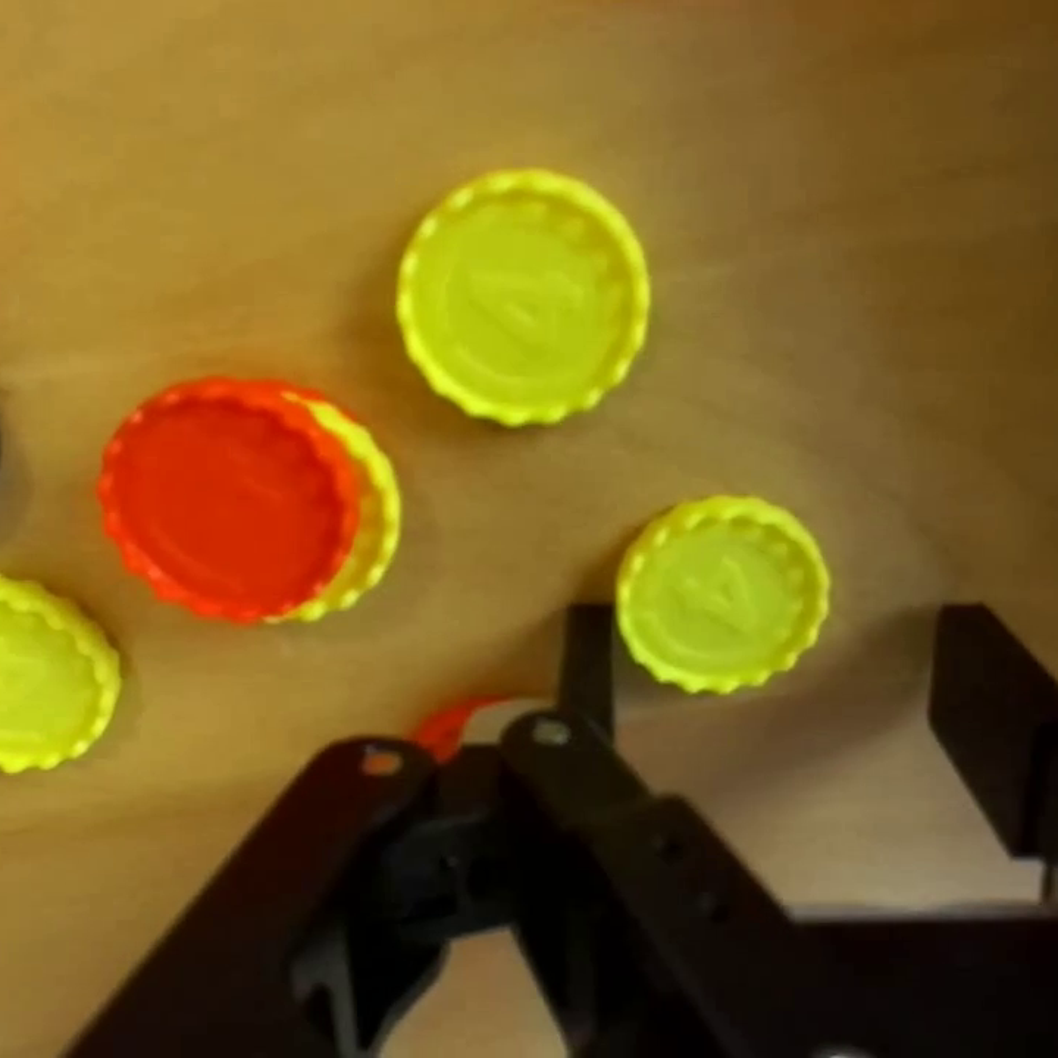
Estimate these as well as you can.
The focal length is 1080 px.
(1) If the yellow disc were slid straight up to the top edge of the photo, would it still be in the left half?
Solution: no
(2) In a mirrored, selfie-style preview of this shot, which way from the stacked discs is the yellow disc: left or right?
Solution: left
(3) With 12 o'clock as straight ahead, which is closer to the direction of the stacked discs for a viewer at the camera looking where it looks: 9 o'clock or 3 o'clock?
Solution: 9 o'clock
